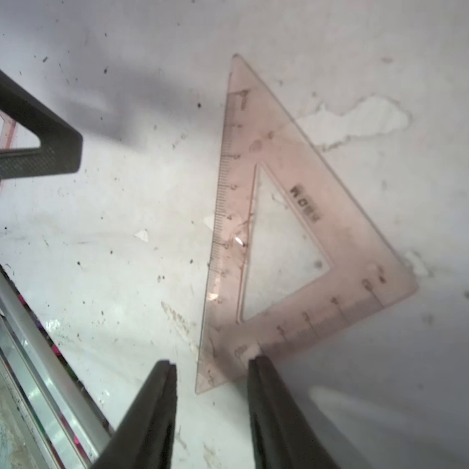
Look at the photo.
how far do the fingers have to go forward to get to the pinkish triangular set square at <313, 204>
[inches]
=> approximately 0.6 inches
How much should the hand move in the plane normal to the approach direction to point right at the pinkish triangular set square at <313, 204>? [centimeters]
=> 3.1 centimeters to the right, 5.2 centimeters up
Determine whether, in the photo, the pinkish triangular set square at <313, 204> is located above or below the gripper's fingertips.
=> above
